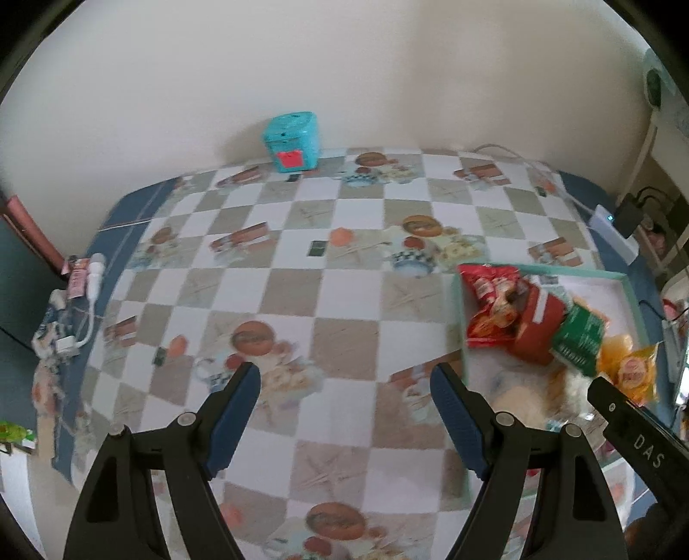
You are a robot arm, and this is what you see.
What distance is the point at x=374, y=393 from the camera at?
8.9 inches
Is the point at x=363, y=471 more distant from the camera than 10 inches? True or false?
false
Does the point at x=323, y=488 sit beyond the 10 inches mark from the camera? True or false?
false
